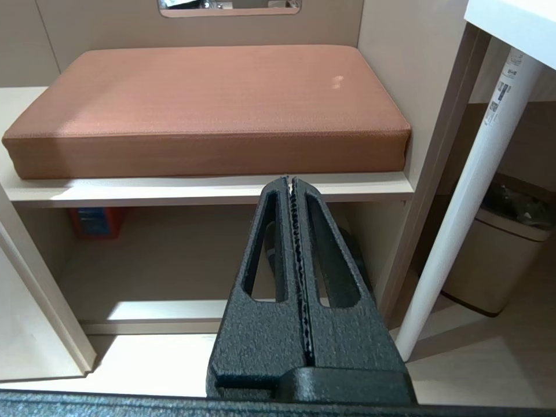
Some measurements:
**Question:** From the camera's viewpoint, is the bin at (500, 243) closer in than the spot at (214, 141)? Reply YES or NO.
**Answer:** NO

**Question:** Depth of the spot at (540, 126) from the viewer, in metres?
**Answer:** approximately 1.192 metres

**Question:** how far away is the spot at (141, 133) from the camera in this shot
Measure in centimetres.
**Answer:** approximately 59.7 centimetres

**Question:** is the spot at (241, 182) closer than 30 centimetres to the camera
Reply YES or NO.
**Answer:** NO

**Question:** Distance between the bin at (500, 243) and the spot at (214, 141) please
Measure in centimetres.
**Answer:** approximately 64.9 centimetres

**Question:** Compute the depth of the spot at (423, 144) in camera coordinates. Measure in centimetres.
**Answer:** approximately 59.3 centimetres

